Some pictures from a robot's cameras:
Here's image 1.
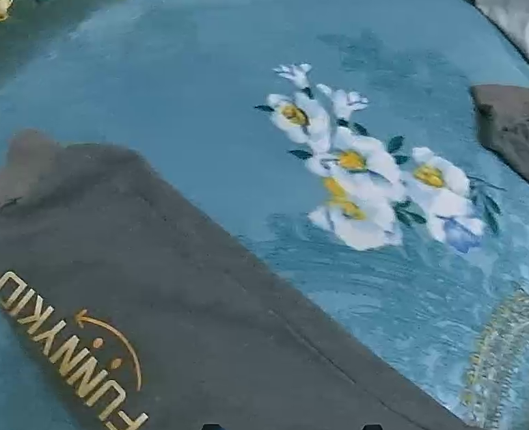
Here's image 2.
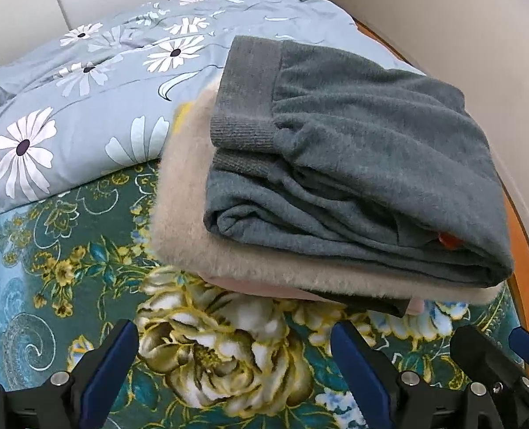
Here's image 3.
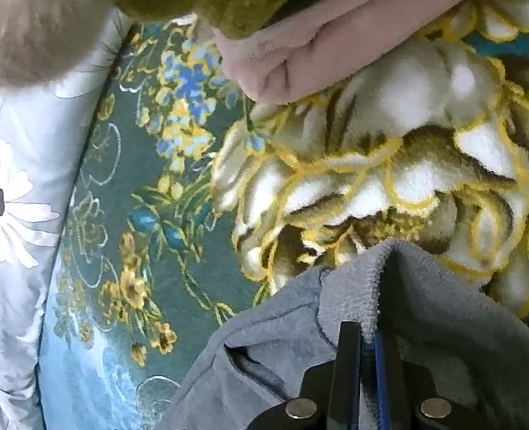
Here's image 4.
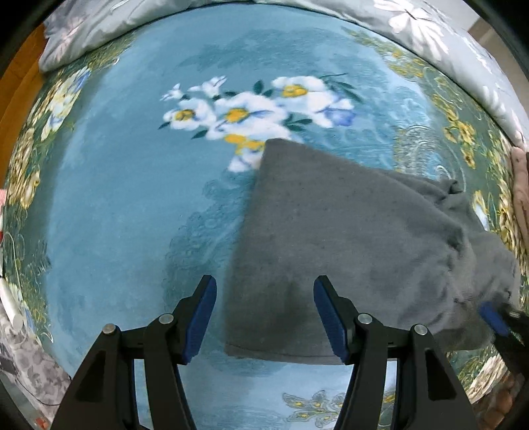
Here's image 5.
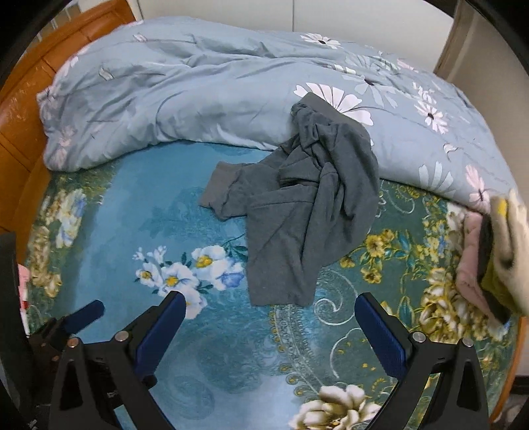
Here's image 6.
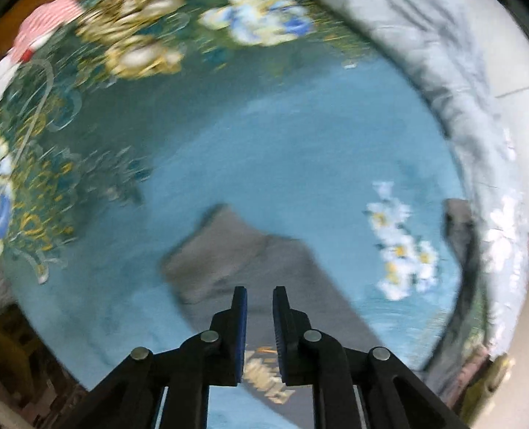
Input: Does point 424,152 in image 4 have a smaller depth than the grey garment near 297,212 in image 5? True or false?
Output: True
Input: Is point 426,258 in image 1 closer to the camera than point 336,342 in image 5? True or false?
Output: False
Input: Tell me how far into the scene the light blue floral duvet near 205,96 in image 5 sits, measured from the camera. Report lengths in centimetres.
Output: 37.1 cm
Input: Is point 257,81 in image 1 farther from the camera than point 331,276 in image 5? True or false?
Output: True
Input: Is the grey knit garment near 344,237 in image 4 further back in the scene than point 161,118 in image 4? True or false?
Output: False
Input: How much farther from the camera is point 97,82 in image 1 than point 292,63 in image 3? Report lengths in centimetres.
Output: 15.5 cm
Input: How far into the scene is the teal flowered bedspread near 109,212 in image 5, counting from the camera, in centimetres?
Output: 39.0 cm
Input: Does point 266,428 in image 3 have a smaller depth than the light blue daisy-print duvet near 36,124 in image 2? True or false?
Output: True
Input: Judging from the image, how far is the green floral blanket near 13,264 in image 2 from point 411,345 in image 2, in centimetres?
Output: 66.8 cm
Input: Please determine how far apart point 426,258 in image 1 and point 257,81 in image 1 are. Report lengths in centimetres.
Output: 21.5 cm
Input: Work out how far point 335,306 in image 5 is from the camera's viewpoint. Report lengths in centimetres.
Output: 30.5 cm
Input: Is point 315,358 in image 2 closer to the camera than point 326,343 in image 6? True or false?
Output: False
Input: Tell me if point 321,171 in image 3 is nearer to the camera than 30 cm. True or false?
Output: True
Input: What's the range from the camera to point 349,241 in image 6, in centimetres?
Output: 28.1 cm
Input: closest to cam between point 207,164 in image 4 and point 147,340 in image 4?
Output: Point 147,340 in image 4
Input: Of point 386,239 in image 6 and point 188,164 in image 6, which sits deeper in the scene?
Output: Point 386,239 in image 6
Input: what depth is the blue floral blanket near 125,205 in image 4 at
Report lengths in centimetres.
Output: 18.1 cm
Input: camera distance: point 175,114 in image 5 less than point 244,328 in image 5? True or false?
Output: False
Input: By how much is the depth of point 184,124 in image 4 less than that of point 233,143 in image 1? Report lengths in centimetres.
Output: 16.4 cm
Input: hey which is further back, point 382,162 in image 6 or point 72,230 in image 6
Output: Point 382,162 in image 6
